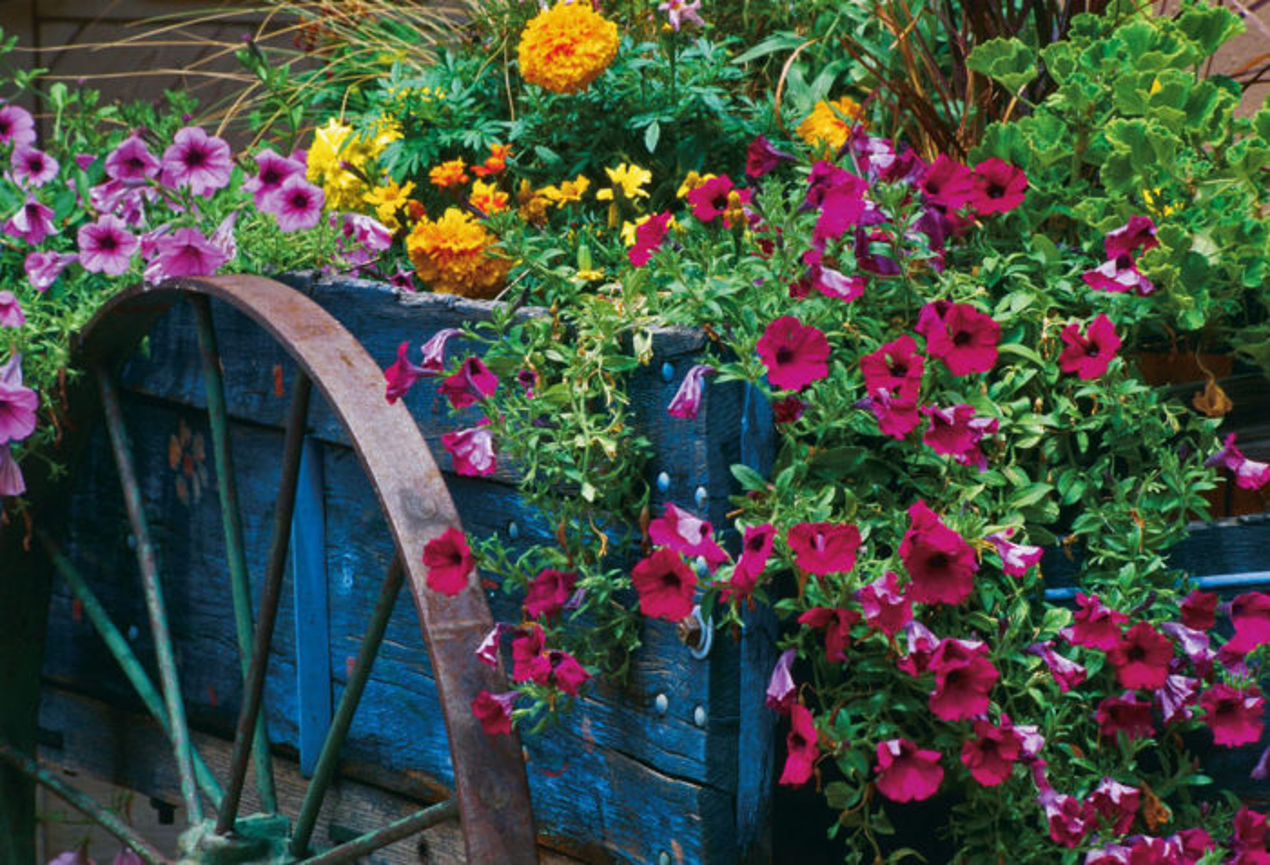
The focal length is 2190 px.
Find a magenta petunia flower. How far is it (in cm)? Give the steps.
Location: (937, 559)
Edges: (913, 505), (955, 602)
Size in the image = √((955 − 913)² + (602 − 505)²) = 106 px
Physical size ≈ 7.0 cm
Depth = focal length × physical size ÷ size in the image = 2190 × 7.0 ÷ 106 = 144.6 cm
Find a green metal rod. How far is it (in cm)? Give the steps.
Location: (231, 532)
Edges: (202, 296), (271, 811)
Size in the image = √((271 − 202)² + (811 − 296)²) = 520 px
Physical size ≈ 44.2 cm
Depth = focal length × physical size ÷ size in the image = 2190 × 44.2 ÷ 520 = 186.2 cm
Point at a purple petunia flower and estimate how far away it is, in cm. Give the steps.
Location: (187, 254)
Edges: (155, 258), (225, 254)
Size in the image = √((225 − 155)² + (258 − 254)²) = 70 px
Physical size ≈ 6.0 cm
Depth = focal length × physical size ÷ size in the image = 2190 × 6.0 ÷ 70 = 187.7 cm
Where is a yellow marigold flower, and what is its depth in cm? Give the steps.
Location: (456, 256)
Edges: (414, 227), (501, 285)
Size in the image = √((501 − 414)² + (285 − 227)²) = 105 px
Physical size ≈ 8.9 cm
Depth = focal length × physical size ÷ size in the image = 2190 × 8.9 ÷ 105 = 185.6 cm
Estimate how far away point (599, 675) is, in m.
1.610
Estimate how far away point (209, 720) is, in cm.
202.6
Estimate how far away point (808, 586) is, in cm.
148.7
